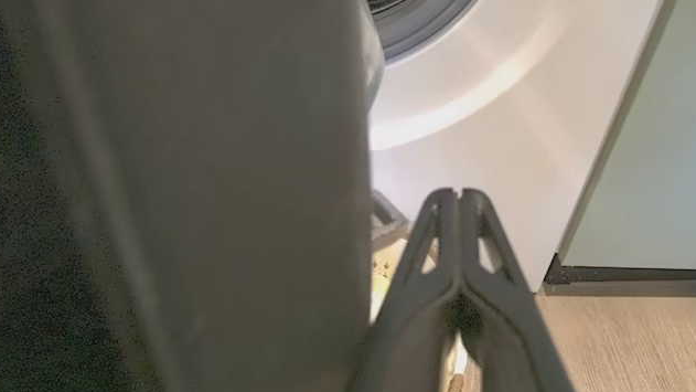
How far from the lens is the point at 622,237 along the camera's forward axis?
1.930 ft

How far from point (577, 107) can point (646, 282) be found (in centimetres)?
38.5

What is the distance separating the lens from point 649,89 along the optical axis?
445 mm

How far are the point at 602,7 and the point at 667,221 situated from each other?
0.975 feet

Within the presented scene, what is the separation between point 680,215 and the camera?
1.840 ft

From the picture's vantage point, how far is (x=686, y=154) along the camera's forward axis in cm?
49.6

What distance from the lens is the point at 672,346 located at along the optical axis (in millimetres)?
646

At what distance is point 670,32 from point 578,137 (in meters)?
0.128

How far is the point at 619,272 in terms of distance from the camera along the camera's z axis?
67.2 centimetres

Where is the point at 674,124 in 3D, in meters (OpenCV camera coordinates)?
(0.311, -0.065, 0.471)

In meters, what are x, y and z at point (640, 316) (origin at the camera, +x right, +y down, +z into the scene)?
(0.379, 0.162, 0.675)

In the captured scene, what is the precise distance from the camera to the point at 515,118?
479 millimetres

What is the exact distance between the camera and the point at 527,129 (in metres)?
0.487

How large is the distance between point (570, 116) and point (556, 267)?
0.257 m

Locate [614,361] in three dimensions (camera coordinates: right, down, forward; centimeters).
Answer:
(31.6, 20.1, 62.7)

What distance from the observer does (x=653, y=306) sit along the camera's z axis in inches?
27.21
